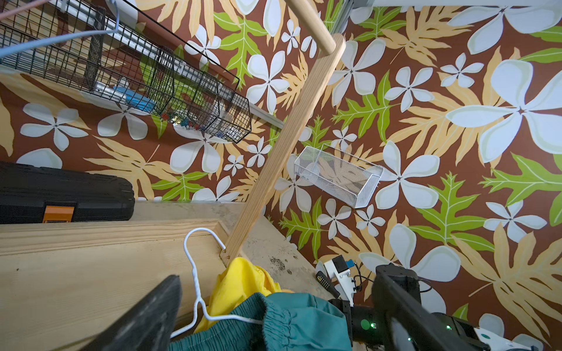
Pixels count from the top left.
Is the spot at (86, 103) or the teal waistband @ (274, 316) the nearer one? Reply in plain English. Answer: The spot at (86, 103) and the teal waistband @ (274, 316) differ in depth, and the closer of them is the teal waistband @ (274, 316).
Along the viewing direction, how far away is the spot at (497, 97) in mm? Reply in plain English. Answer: Seen from the camera, the spot at (497, 97) lies at a depth of 536 millimeters.
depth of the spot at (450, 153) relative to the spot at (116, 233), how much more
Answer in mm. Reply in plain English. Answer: Compared with the spot at (116, 233), the spot at (450, 153) is farther from the lens by 168 millimeters.
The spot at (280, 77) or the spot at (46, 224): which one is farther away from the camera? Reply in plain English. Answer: Between the spot at (280, 77) and the spot at (46, 224), the one lying at greater depth is the spot at (280, 77).
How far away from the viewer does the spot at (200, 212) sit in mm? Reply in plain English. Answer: In camera coordinates, the spot at (200, 212) has a depth of 684 millimeters.
